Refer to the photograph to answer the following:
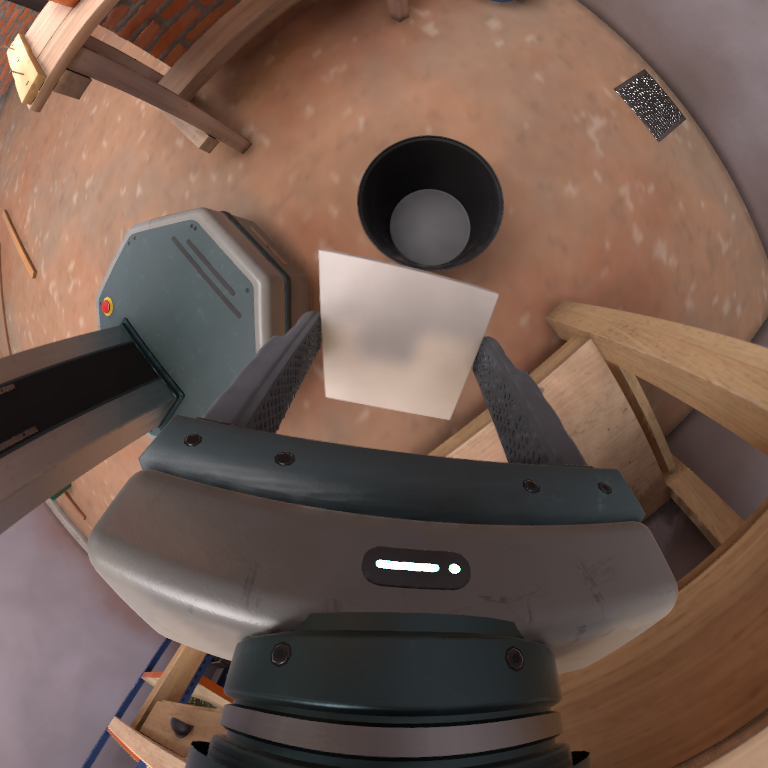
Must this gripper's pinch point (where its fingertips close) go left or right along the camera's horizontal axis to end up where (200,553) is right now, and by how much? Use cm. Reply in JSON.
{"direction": "left", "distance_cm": 4.1}

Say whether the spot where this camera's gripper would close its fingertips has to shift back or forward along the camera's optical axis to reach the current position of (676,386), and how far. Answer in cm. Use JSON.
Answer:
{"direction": "forward", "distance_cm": 10.4}

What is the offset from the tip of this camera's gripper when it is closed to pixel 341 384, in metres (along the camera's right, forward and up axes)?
(-0.037, 0.009, -0.027)

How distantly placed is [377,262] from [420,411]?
0.328 ft

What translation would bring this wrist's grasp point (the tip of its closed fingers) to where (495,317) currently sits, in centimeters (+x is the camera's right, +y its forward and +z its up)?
(26.2, 57.4, 13.5)

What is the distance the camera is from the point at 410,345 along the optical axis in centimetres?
19.9

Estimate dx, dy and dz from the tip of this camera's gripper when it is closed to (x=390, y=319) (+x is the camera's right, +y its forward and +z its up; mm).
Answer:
(-6, -14, 11)

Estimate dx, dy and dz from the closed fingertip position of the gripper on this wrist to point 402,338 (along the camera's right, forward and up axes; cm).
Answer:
(0.1, -0.9, 0.0)

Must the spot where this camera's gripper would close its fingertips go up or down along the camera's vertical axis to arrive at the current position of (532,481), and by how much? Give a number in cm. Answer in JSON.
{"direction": "down", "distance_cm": 5.0}

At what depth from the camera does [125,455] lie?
110.5 centimetres

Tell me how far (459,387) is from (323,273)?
0.109m

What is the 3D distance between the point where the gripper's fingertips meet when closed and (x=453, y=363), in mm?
36

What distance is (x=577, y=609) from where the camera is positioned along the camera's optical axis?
0.145ft

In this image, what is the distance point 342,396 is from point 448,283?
98 millimetres

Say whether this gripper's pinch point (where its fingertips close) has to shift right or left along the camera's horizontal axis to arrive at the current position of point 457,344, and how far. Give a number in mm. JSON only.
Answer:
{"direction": "right", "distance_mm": 34}

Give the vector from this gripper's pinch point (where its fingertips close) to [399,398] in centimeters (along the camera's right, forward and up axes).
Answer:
(0.0, 1.2, -3.6)

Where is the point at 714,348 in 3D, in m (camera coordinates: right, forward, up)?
(0.362, 0.241, 0.039)

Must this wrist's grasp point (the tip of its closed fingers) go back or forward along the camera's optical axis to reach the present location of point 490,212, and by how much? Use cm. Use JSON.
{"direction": "forward", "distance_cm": 32.8}

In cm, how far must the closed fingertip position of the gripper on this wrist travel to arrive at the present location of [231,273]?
50.4

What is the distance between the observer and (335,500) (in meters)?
0.064
